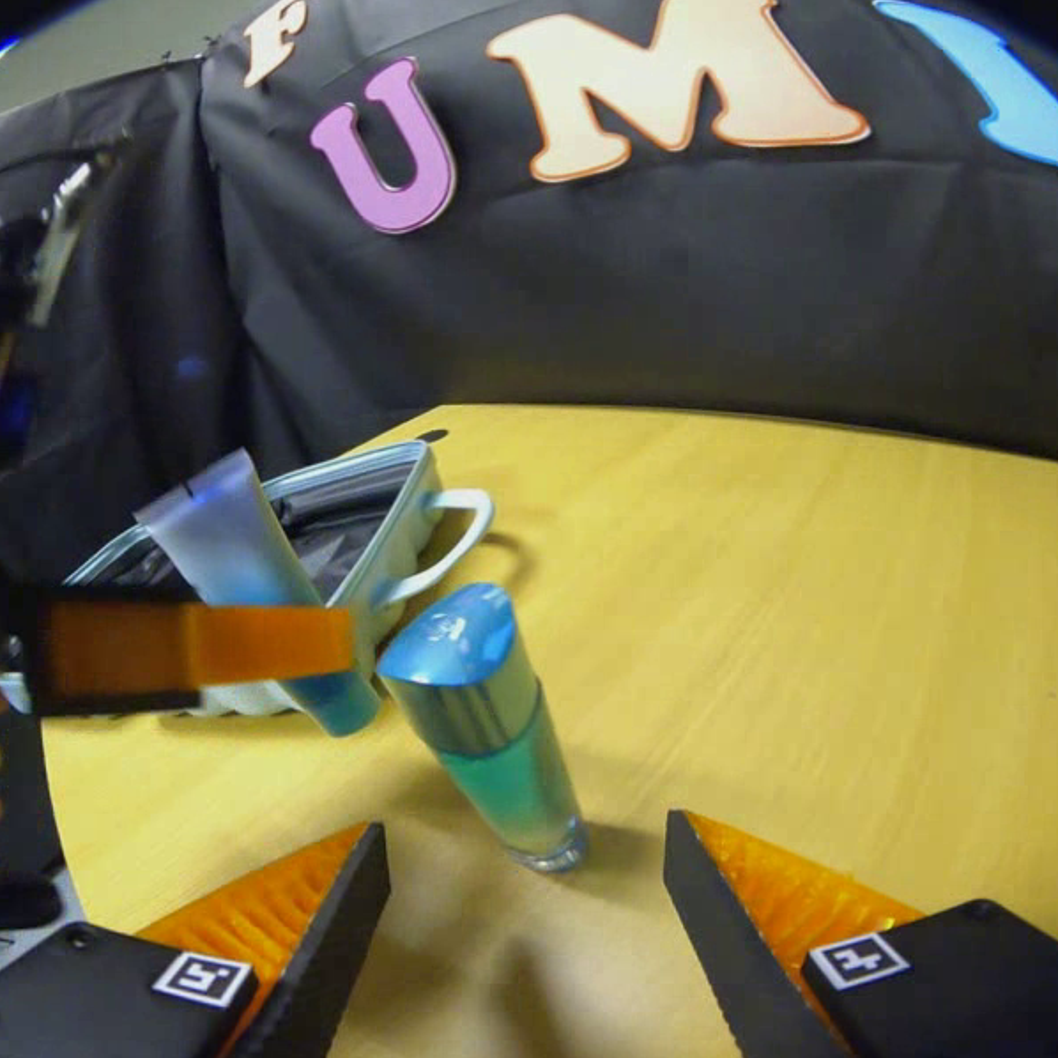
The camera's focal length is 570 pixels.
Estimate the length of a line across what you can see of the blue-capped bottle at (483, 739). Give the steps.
Actual size ≈ 3.5 cm
Edges: (437, 757), (549, 715)
Size in pixels = √((549 − 437)² + (757 − 715)²) = 120 px
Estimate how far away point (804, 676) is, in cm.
27.5
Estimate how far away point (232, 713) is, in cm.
36.9
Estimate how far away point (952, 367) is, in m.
0.39
